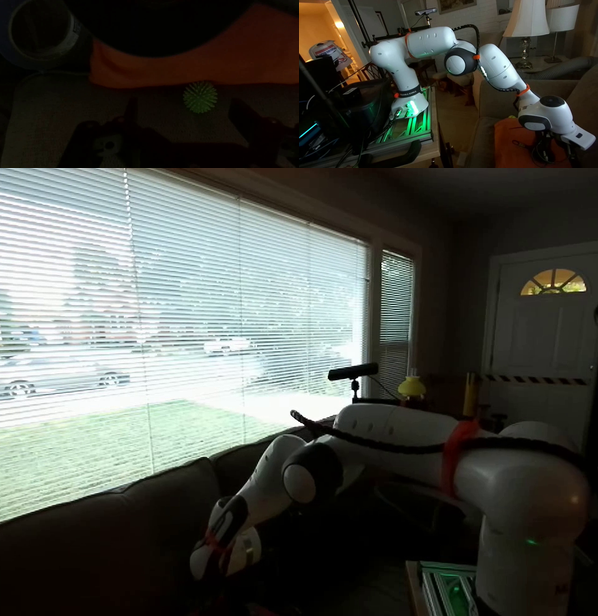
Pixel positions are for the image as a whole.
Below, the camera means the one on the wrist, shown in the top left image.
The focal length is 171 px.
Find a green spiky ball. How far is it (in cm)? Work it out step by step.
Pixel: (200, 96)
Edge pixels: (183, 100), (217, 94)
Size in pixels = √((217 − 183)² + (100 − 94)²) = 35 px
Real size ≈ 3.8 cm
Depth = focal length × real size / size in pixels = 171 × 3.8 / 35 = 18.6 cm
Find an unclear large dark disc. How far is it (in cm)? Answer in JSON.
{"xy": [154, 28], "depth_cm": 8.6}
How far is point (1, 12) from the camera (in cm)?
15.4
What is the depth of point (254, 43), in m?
0.136
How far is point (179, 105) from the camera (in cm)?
20.6
